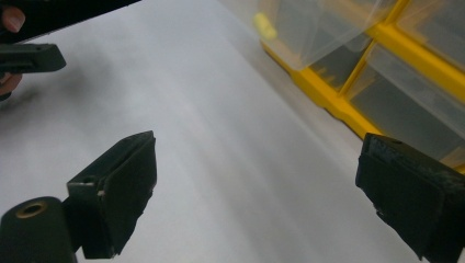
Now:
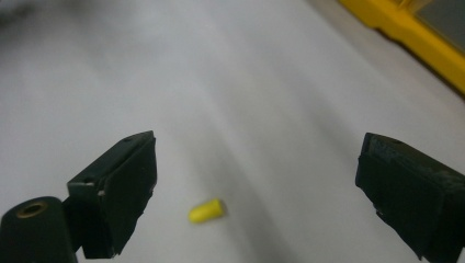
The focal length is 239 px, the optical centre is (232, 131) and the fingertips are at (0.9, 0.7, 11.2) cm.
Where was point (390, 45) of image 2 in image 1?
[336, 122]
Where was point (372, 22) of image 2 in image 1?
[320, 103]
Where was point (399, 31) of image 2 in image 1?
[340, 113]
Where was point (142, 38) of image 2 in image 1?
[129, 119]
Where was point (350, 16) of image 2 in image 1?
[304, 96]
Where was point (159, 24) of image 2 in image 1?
[145, 105]
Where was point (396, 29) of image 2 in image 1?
[337, 112]
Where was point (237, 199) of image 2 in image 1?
out of view
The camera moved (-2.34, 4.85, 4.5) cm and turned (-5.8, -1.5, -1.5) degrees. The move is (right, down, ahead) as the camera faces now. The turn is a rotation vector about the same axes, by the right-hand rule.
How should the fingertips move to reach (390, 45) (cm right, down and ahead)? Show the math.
In image 1: (336, 122)
Lens distortion: small
Corrected for the turn = (336, 122) rotated by (5.8, 1.5, 1.5) degrees = (345, 100)
Parallax in y = 100 - 45 = 55 px
Pixels from centre = 100 - 131 = -31 px
Depth = (focal length × move down - pixels from centre × move ahead) / parallax = (239 × 4.85 - (-31) × 4.5) / 55 = (1159.15 - (-139.5)) / 55 = 1298.65 / 55 = 23.6 cm
Right of the camera ≈ 15.9 cm
Down from the camera ≈ -8.6 cm
From the fingertips = (right, down, depth) - fingertips = (15.9, -8.6, 23.6) - (0.9, 0.7, 11.2) = (15.0, -9.3, 12.4) cm
Between the fingers? no
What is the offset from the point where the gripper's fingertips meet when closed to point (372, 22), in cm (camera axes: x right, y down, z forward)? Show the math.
In image 1: (320, 103)
Lens distortion: small
Corrected for the turn = (320, 103) rotated by (5.8, 1.5, 1.5) degrees = (330, 80)
Parallax in y = 80 - 22 = 58 px
Pixels from centre = 80 - 131 = -51 px
Depth = (focal length × move down - pixels from centre × move ahead) / parallax = (239 × 4.85 - (-51) × 4.5) / 58 = (1159.15 - (-229.5)) / 58 = 1388.65 / 58 = 23.9 cm
Right of the camera ≈ 14.1 cm
Down from the camera ≈ -11.0 cm
From the fingertips = (right, down, depth) - fingertips = (14.1, -11.0, 23.9) - (0.9, 0.7, 11.2) = (13.2, -11.7, 12.7) cm
Between the fingers? no
